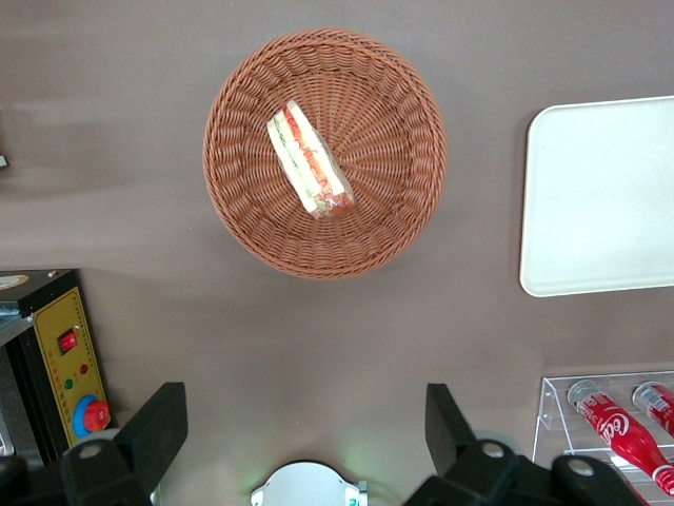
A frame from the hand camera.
Q: Teleop check: in the wrist view, should I jog up or down to line up with the sandwich near (309,159), and how far (inches)? Number only. Use signs: + is up.
A: +4.4
Q: State whether the sandwich near (309,159) appears left or right of the gripper.
A: left
Q: Determine if the end effector, advanced 24 in along its pointing direction, would still be short of the sandwich near (309,159). Return a boolean.
A: False
